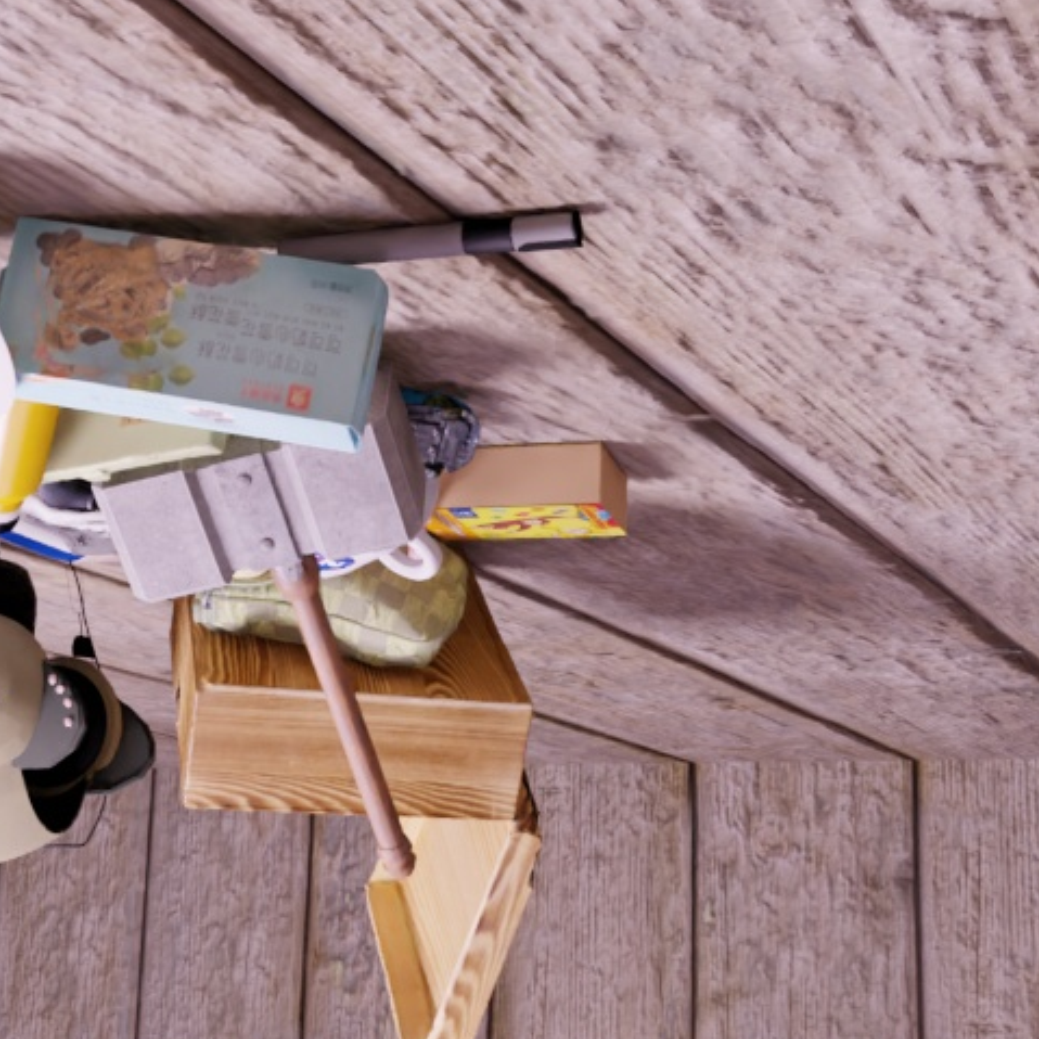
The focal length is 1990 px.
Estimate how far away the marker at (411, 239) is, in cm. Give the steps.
Opposite edges: (280, 252), (582, 227)
True size across the view ≈ 13.5 cm
Size in the image = √((582 - 280)² + (252 - 227)²) = 303 px
Depth = focal length × true size / size in the image = 1990 × 13.5 / 303 = 88.7 cm
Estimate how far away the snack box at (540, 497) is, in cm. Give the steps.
Opposite edges: (438, 492), (627, 489)
True size across the view ≈ 12.3 cm
Size in the image = √((627 - 438)² + (492 - 489)²) = 189 px
Depth = focal length × true size / size in the image = 1990 × 12.3 / 189 = 129.5 cm
